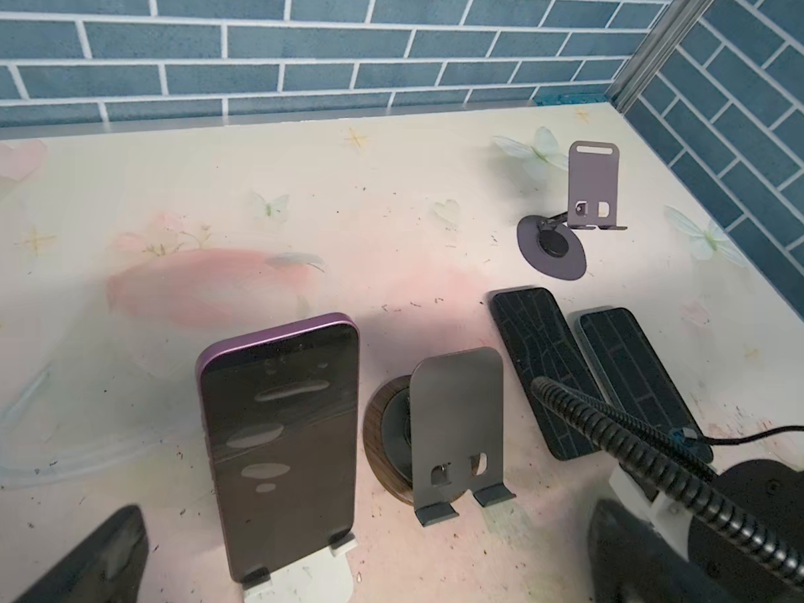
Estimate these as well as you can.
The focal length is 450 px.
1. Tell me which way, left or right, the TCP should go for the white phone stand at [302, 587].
left
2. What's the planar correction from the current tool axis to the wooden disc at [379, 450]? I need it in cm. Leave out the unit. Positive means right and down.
0.9, 18.2
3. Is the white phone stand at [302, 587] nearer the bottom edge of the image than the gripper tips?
yes
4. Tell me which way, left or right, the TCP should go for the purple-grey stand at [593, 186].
right
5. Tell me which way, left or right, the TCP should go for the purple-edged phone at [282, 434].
left
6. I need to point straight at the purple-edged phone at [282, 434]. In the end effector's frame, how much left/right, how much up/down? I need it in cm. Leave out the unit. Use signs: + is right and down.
-3.9, 7.3
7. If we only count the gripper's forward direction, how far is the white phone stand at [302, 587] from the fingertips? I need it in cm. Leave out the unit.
9.9
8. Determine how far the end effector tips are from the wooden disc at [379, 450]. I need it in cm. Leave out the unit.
25.0
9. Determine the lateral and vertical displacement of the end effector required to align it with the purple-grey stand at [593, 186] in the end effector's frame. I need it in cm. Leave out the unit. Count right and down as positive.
22.3, 5.6
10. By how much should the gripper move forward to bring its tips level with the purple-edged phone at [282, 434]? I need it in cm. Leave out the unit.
8.6
